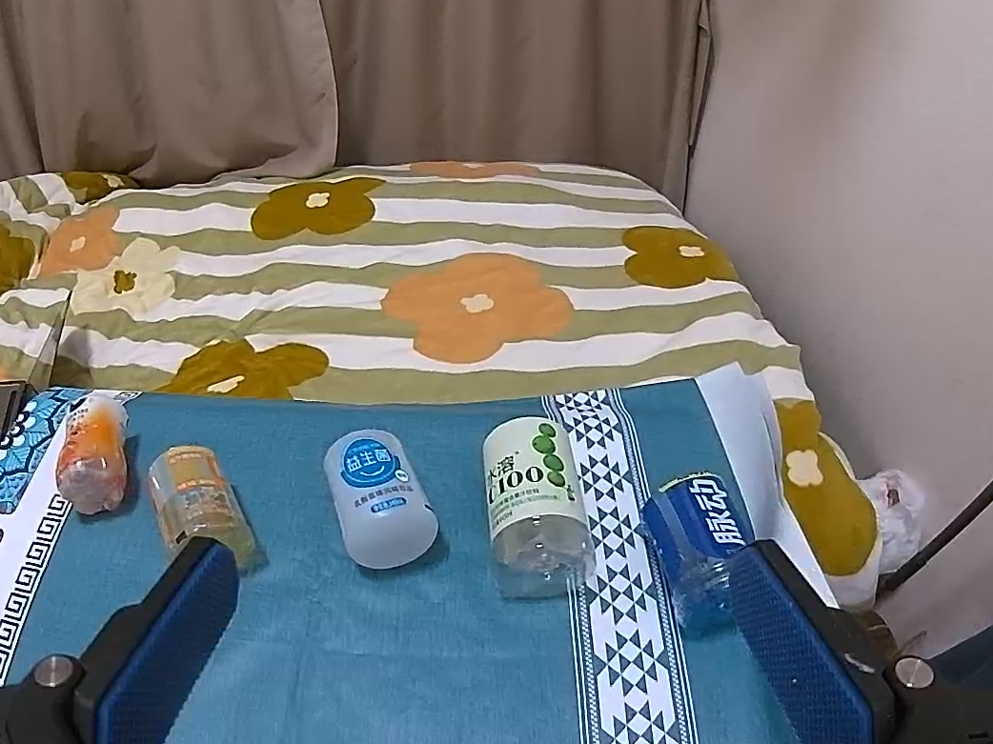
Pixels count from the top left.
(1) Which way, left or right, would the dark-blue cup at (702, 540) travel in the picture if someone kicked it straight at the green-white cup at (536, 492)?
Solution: left
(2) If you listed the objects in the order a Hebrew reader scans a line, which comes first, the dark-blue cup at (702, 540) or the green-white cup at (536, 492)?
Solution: the dark-blue cup
